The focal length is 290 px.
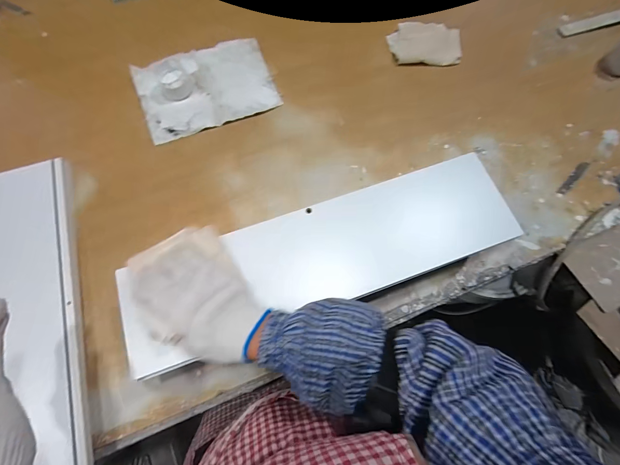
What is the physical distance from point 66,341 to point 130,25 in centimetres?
66.5

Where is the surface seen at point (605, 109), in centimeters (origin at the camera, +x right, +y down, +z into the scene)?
(63.9, -26.6, 63.1)

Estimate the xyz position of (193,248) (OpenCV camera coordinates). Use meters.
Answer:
(-0.157, 0.022, 0.391)

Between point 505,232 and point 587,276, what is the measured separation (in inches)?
9.77

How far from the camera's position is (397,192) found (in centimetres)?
43.8

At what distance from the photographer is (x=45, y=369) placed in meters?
0.433

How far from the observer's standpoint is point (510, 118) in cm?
61.8

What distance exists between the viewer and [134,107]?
0.601 m

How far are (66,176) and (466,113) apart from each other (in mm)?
801

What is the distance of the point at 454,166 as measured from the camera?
0.442 m

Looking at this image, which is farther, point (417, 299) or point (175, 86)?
point (175, 86)

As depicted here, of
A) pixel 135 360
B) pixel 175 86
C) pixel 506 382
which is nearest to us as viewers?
pixel 506 382

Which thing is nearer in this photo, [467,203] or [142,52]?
[467,203]

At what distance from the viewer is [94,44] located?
0.634m

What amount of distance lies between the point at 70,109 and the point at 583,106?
1093 mm

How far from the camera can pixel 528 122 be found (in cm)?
61.7

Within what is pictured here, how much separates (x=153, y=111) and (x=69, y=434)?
57.0 cm

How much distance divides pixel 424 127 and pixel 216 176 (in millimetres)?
436

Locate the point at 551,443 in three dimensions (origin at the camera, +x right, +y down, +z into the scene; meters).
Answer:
(0.150, 0.132, 0.181)

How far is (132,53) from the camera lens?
0.635 meters

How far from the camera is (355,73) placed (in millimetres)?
620

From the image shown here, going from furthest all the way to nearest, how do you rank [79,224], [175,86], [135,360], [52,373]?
[175,86]
[79,224]
[52,373]
[135,360]

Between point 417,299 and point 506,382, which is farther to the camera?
point 417,299
